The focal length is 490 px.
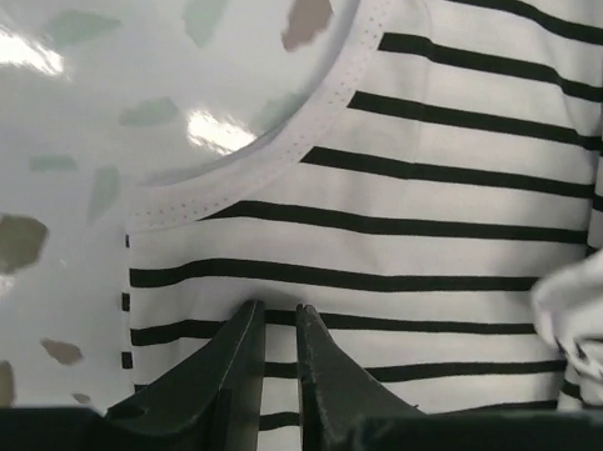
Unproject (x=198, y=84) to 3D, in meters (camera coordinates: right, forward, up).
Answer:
(-0.028, 0.133, 0.038)

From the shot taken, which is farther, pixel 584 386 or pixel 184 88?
pixel 584 386

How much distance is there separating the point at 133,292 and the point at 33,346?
0.100 ft

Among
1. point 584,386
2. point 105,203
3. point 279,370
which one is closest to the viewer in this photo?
point 105,203

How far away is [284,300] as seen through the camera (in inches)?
6.06

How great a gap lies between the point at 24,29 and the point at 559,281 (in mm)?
181

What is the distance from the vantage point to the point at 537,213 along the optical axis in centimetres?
17.6

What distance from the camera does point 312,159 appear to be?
145 millimetres

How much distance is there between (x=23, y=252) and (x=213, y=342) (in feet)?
0.200

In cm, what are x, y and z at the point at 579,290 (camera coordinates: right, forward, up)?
(9.9, 17.0, -2.3)

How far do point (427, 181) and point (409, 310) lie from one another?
4.5 centimetres

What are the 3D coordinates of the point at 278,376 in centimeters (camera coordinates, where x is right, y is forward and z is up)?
(-0.8, 15.9, -4.9)

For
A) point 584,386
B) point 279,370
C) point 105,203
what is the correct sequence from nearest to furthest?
point 105,203 < point 279,370 < point 584,386

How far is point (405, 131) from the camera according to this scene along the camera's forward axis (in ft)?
0.499

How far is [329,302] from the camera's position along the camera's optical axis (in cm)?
15.9

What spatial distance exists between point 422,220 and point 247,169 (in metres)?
0.062

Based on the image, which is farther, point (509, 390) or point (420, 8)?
point (509, 390)

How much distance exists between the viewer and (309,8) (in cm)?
13.8

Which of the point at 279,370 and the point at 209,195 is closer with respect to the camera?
the point at 209,195

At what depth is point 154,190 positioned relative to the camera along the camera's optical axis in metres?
0.135

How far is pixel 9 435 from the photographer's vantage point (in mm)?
32

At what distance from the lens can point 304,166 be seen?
0.477 feet

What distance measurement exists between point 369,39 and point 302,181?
4.6 cm
